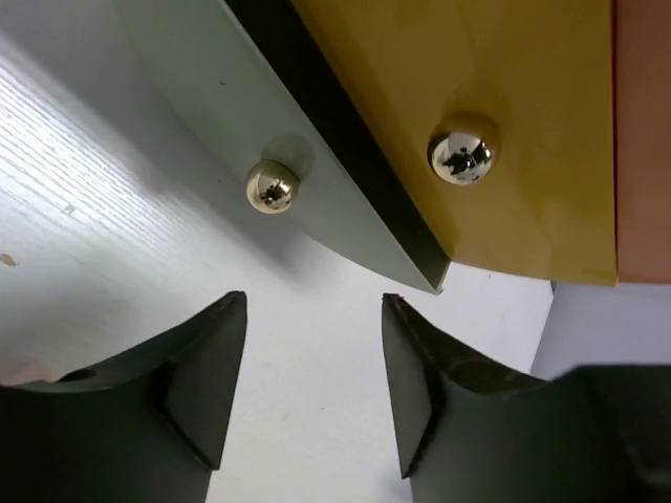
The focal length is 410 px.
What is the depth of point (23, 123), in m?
0.155
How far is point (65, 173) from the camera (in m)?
0.168
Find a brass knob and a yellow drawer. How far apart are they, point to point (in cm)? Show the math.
Brass knob: at (274, 183), depth ≈ 17.1 cm
Yellow drawer: at (522, 63), depth ≈ 10.3 cm
Difference across the image ≈ 7.4 cm
Depth difference = 17.1 - 10.3 = 6.8 cm
Distance = sqrt(difference across the image^2 + depth difference^2) = sqrt(7.4^2 + 6.8^2) = 10.0 cm
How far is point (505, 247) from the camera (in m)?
0.188
